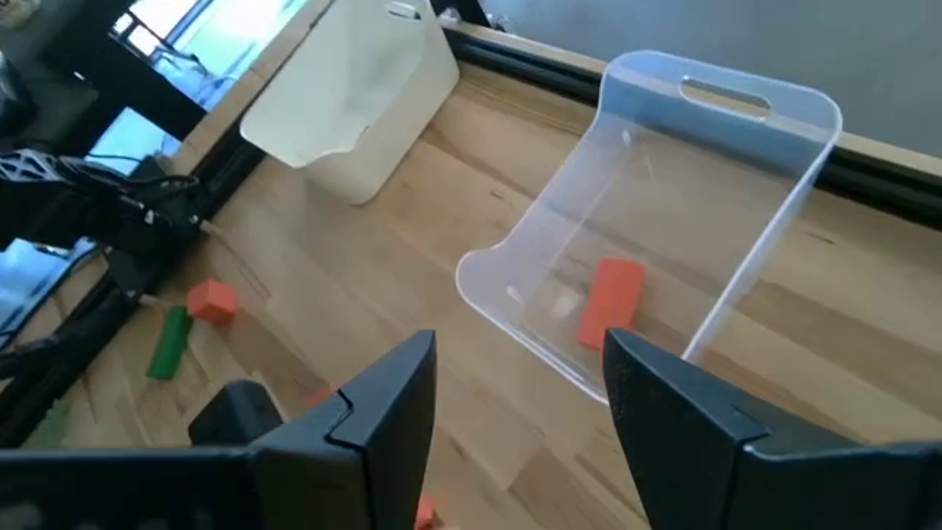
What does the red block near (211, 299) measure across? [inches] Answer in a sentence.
The red block near (211, 299) has a width of 1.9in.

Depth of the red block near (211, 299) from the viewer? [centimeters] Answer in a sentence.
From the viewpoint of this photo, the red block near (211, 299) is 47.1cm away.

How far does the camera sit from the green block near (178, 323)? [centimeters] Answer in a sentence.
Measured from the camera, the green block near (178, 323) is 50.4cm away.

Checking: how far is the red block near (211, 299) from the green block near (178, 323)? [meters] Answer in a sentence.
The vector from the red block near (211, 299) to the green block near (178, 323) has a length of 0.069m.

